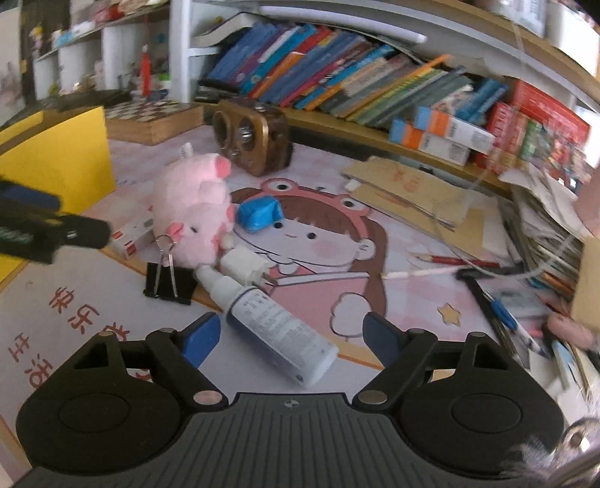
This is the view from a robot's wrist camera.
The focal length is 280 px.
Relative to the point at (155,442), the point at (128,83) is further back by 67.3 centimeters.
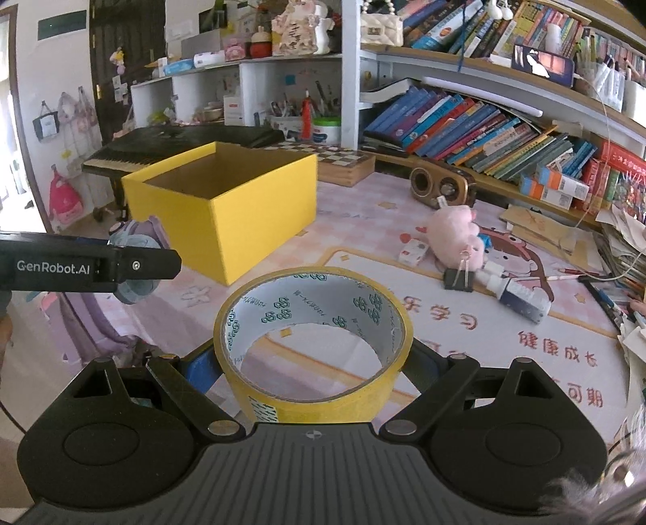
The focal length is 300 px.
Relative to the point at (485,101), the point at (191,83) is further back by 48.8 centimeters.
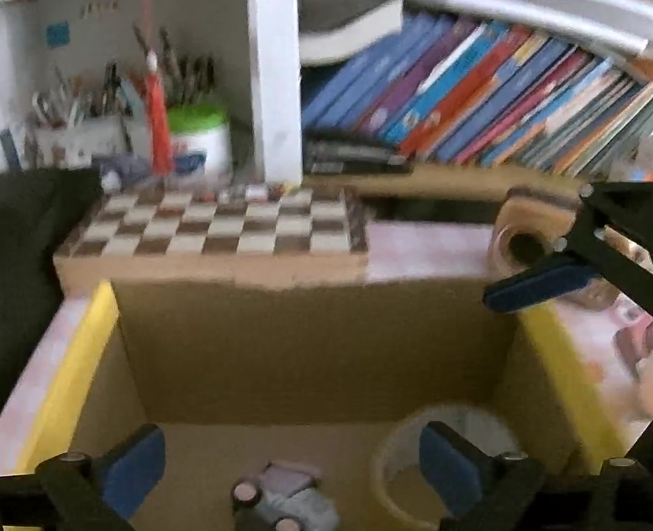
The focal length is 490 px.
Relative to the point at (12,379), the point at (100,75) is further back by 35.3 centimeters.
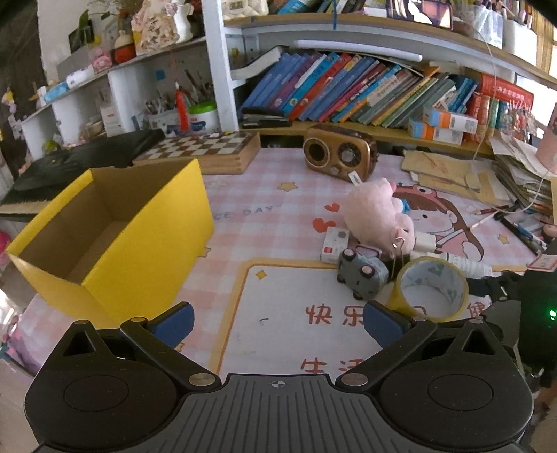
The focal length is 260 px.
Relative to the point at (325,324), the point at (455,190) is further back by 16.5 centimeters.
